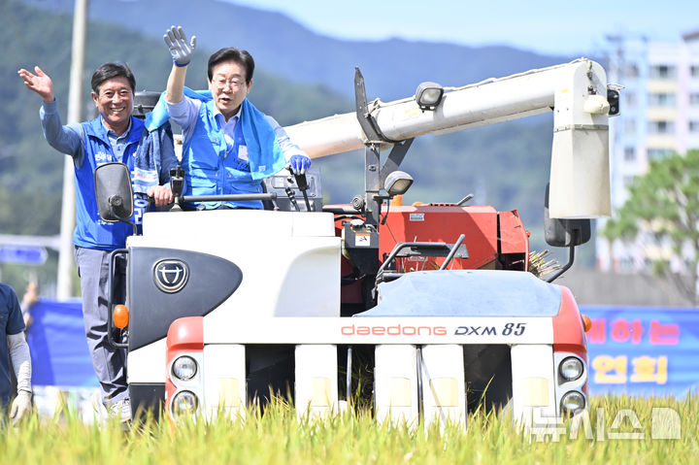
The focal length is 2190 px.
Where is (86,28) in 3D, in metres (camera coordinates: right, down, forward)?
(-4.83, -3.75, 40.31)

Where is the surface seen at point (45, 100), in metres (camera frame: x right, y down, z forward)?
(-1.83, -0.79, 13.16)

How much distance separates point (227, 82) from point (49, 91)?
1.11m

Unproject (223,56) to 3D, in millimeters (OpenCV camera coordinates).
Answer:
(-779, -1089, 13602)

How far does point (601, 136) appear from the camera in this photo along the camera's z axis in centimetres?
1528

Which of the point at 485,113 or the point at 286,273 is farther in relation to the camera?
the point at 485,113

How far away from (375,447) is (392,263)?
193 inches

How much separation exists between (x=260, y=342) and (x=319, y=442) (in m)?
1.06

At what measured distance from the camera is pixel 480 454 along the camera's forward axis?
9.67 metres

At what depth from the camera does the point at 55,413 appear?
11.1m

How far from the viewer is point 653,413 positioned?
14945 mm

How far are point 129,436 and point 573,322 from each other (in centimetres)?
230

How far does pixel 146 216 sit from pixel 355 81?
382cm

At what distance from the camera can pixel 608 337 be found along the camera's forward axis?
27.7 metres

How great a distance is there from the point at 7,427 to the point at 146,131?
395cm

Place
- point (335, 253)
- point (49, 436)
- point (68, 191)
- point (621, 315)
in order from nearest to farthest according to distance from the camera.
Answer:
point (49, 436)
point (335, 253)
point (621, 315)
point (68, 191)

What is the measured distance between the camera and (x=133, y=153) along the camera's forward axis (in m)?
14.0

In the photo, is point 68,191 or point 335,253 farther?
point 68,191

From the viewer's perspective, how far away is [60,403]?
11.1 meters

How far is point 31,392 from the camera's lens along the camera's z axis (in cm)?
1223

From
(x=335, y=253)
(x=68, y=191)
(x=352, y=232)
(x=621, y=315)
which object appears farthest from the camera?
(x=68, y=191)

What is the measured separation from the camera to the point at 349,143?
19.9 metres

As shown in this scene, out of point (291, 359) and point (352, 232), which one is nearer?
point (291, 359)
